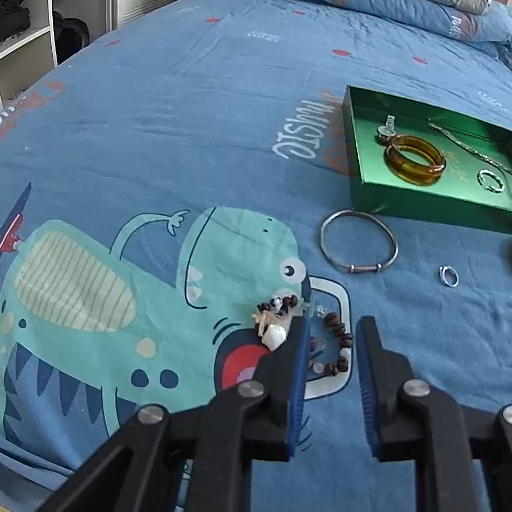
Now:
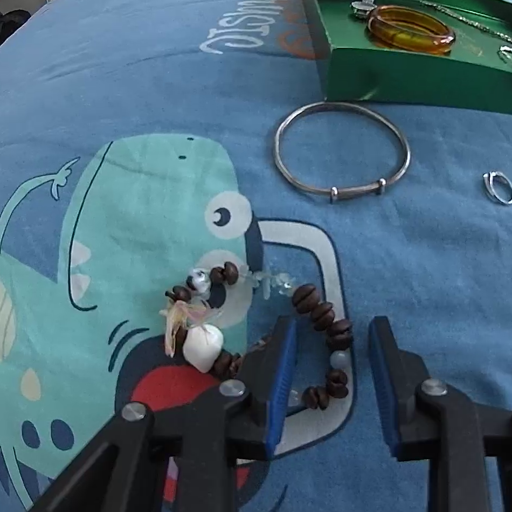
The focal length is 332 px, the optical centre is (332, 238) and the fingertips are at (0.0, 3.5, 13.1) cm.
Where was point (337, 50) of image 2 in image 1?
[364, 183]
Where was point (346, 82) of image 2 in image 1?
[366, 200]
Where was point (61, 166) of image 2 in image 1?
[174, 212]
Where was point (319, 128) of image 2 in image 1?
[347, 227]
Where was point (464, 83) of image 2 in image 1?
[441, 208]
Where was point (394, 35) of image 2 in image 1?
[402, 164]
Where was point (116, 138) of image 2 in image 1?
[218, 205]
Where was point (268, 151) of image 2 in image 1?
[316, 237]
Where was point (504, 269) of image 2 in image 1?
[442, 323]
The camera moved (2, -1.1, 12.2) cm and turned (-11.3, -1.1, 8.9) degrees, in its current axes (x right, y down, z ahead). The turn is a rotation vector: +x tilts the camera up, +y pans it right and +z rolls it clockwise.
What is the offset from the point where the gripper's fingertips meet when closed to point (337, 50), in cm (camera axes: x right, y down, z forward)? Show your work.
Match in image 1: (364, 183)
Lens distortion: too large to triangulate
Depth by eye ≈ 15.1 cm
Right of the camera ≈ 0.2 cm
Down from the camera ≈ -9.6 cm
From the fingertips = (right, down, depth) − fingertips = (0.2, -9.6, 15.1) − (0.0, 3.5, 13.1) = (0.2, -13.1, 2.0) cm
Between the fingers? no
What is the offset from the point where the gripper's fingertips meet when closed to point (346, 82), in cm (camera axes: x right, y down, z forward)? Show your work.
Match in image 1: (366, 200)
Lens distortion: too large to triangulate
Depth by eye ≈ 16.9 cm
Right of the camera ≈ 0.8 cm
Down from the camera ≈ -8.6 cm
From the fingertips = (right, down, depth) − fingertips = (0.8, -8.6, 16.9) − (0.0, 3.5, 13.1) = (0.8, -12.1, 3.8) cm
Between the fingers? no
